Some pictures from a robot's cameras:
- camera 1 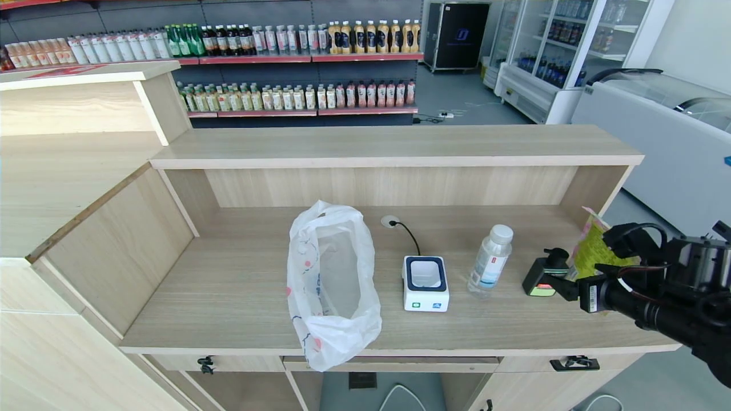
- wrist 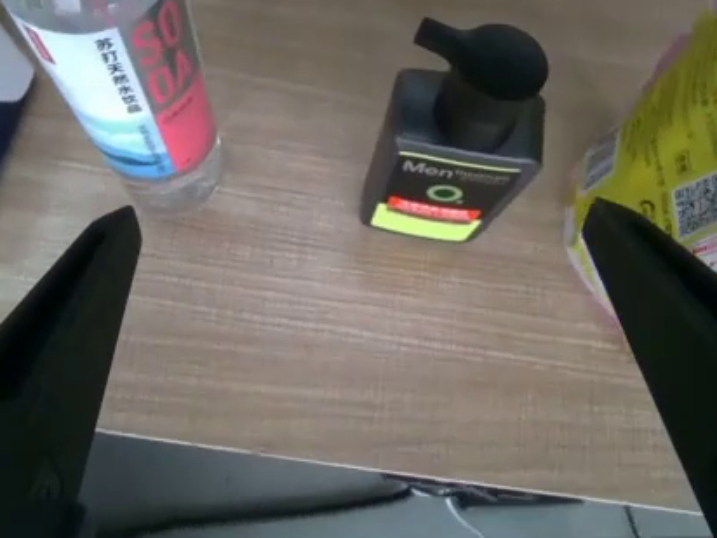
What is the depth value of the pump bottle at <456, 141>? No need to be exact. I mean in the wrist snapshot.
21 centimeters
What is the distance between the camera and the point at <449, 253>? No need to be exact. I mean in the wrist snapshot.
32 centimeters
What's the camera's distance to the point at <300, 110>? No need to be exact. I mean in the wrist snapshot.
33 centimeters
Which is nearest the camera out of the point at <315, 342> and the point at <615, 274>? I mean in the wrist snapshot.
the point at <615, 274>
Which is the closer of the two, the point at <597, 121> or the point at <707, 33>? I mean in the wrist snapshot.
the point at <707, 33>
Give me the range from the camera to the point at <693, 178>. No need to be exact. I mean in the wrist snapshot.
24 centimeters
